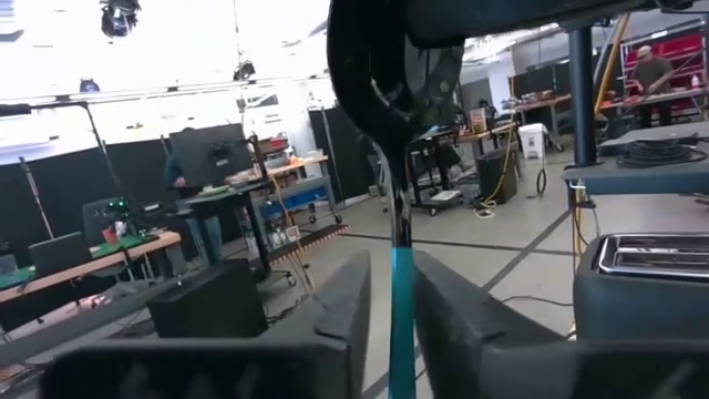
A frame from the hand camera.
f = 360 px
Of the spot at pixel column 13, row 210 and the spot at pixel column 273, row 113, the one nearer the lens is the spot at pixel column 13, row 210.
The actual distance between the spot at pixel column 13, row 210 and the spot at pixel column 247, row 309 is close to 2.33 metres.
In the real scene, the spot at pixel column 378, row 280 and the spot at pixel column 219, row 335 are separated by 1.23 metres, point to point.
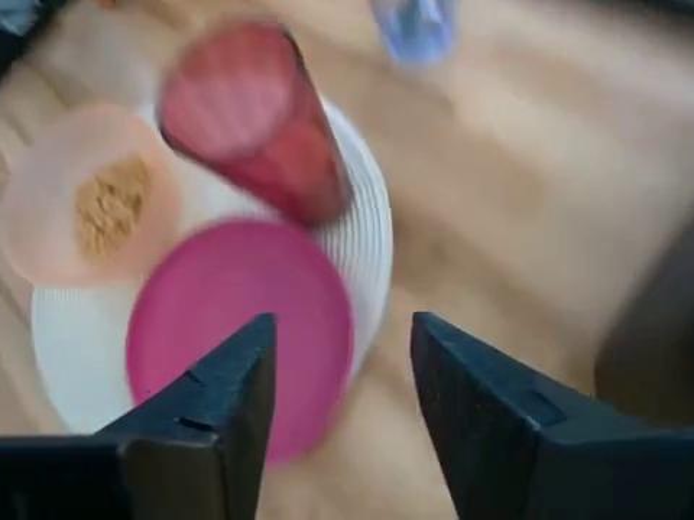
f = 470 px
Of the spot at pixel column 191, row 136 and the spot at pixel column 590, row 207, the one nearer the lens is the spot at pixel column 191, row 136.
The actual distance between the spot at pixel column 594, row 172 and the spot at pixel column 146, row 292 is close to 0.36 metres.
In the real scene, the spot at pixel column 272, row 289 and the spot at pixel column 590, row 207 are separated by 0.24 metres, point to point.
